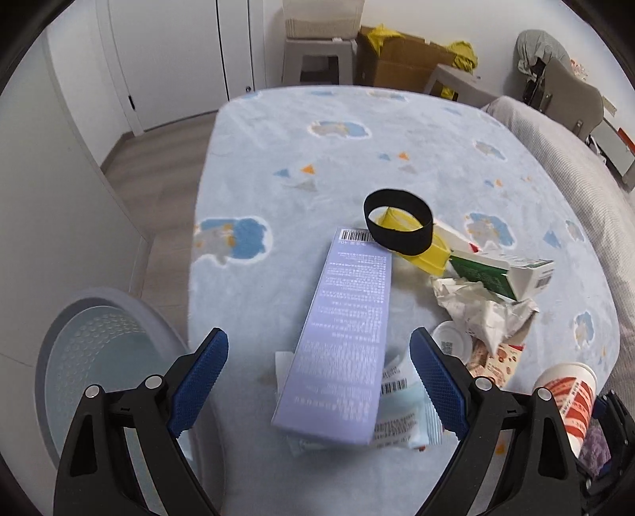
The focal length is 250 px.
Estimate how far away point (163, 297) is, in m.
0.646
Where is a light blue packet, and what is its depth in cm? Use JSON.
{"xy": [401, 428], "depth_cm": 12.0}
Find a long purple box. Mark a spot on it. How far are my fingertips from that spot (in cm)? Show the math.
Where the fingertips would meet: pixel (318, 335), depth ≈ 13.1 cm
Long purple box: pixel (345, 317), depth ≈ 12.7 cm
Ahead = object depth − fingertip depth = 12.7 − 13.1 = -0.4 cm
Right of the fingertips ≈ 1.4 cm
Down from the fingertips ≈ -1.0 cm
Total distance = √(ahead² + right² + down²) = √((-0.4)² + 1.4² + (-1.0)²) = 1.8 cm
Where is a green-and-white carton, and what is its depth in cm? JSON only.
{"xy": [504, 273], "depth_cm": 13.0}
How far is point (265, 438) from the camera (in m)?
0.138
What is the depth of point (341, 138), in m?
0.294
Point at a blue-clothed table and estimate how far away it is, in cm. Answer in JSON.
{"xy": [317, 158], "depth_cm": 26.9}
